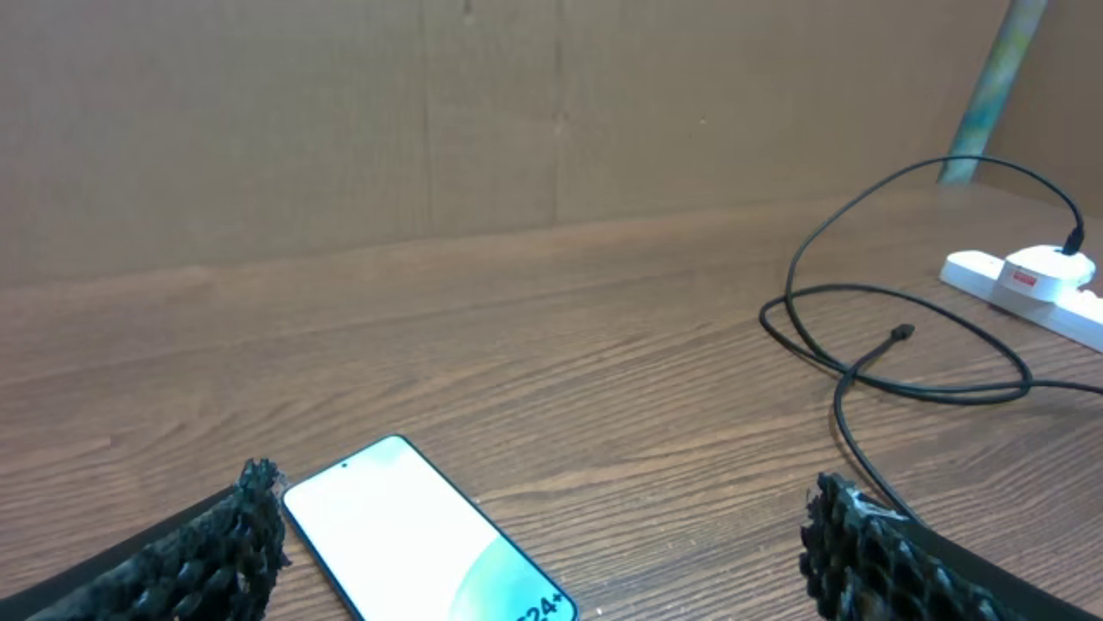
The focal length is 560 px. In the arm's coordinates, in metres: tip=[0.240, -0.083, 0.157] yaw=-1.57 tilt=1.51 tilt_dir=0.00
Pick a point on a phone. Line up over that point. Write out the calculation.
Phone: pixel (419, 559)
Where the gripper would land: below the image
Offset right in the image ≈ -0.056 m
Offset up in the image ≈ 0.108 m
Image right, in the arm's axes = (cos(yaw), sin(yaw)) = (cos(-1.57), sin(-1.57)) = (0.001, -1.000)
Image up, in the arm's axes = (-sin(yaw), cos(yaw)) = (1.000, 0.001)
Move = offset right · image right + offset up · image up = -0.056 · (0.001, -1.000) + 0.108 · (1.000, 0.001) = (0.108, 0.056) m
Target = tip + move = (0.240, -0.083) + (0.108, 0.056) = (0.348, -0.027) m
Distance to move = √(0.108² + 0.056²) = 0.122 m
Lined up already (within 0.02 m)? 0.122 ≥ 0.02, so no
